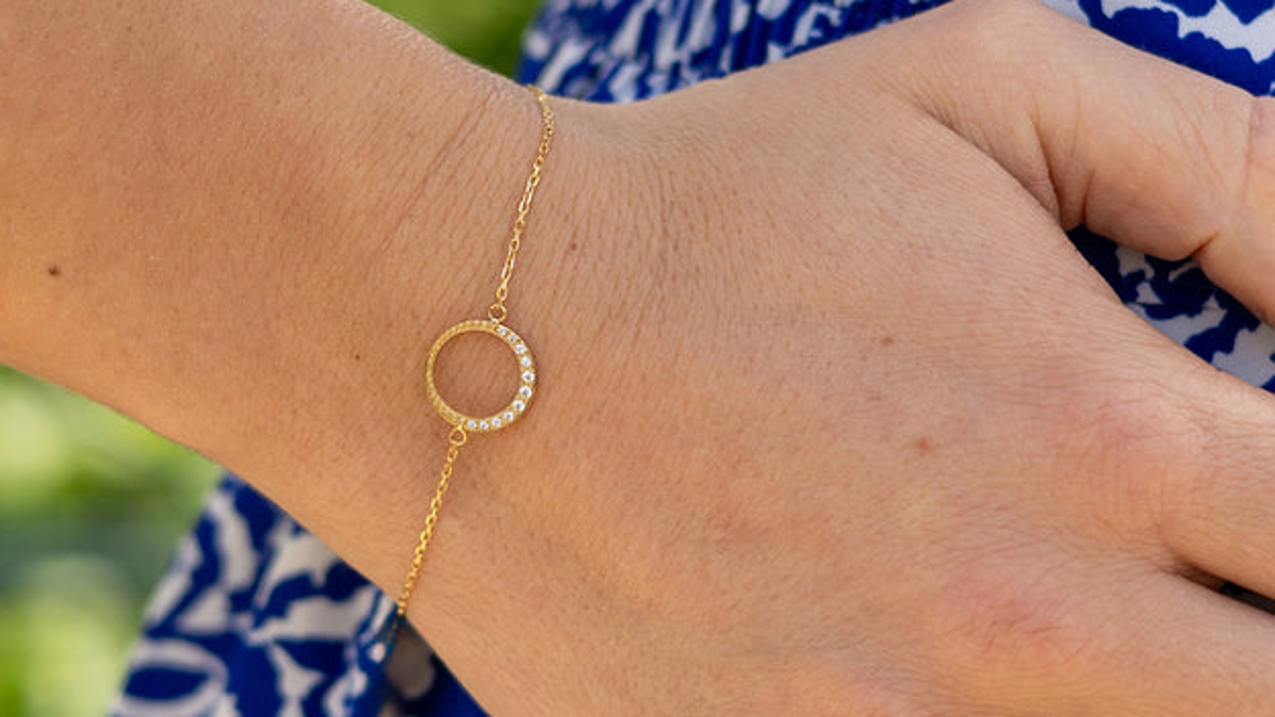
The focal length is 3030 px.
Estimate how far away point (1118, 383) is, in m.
0.304
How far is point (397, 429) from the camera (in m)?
0.318
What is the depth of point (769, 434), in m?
0.308
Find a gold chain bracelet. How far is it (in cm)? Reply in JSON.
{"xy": [509, 342], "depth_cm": 31.2}
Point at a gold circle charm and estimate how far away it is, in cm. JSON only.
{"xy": [520, 391], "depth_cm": 31.3}
